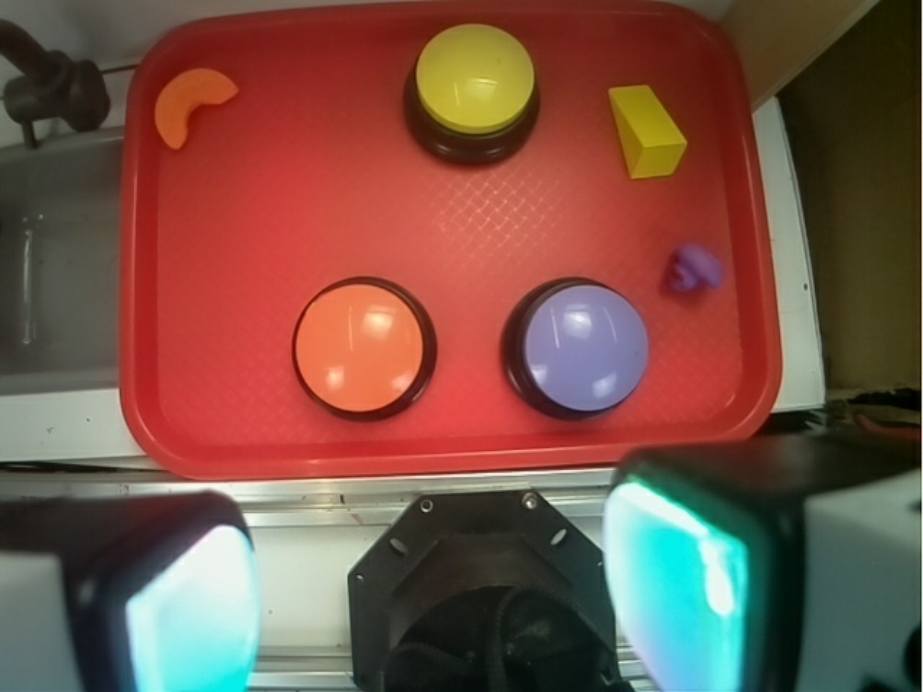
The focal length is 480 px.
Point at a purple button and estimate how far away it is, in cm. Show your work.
Pixel: (583, 346)
Opposite edges: (504, 349), (648, 349)
Size in the image = 648 − 504 = 144 px
True size ≈ 8.5 cm
Depth = focal length × true size / size in the image = 480 × 8.5 / 144 = 28.3 cm
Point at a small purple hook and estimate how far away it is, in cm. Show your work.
Pixel: (692, 270)
Opposite edges: (669, 268), (721, 268)
Size in the image = 721 − 669 = 52 px
True size ≈ 3.0 cm
Depth = focal length × true size / size in the image = 480 × 3.0 / 52 = 27.7 cm
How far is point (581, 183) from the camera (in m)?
0.32
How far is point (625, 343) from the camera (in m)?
0.28
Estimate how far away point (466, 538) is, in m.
0.28
